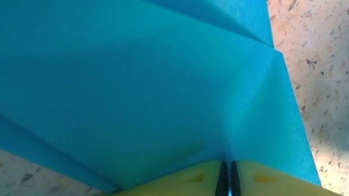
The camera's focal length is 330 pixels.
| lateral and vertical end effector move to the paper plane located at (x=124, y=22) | left by 2cm, up by 5cm |
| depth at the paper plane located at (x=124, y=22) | 6cm |
